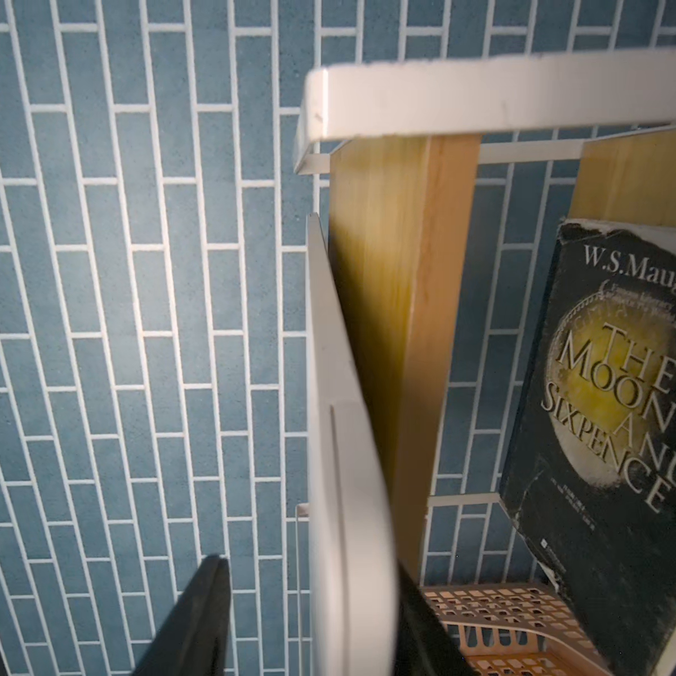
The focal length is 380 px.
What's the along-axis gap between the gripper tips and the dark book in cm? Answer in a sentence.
The axial distance from the jaws to the dark book is 8.8 centimetres.
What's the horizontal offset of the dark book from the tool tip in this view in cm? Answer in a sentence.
The lateral move that lines the hand up with the dark book is 18.8 centimetres right.
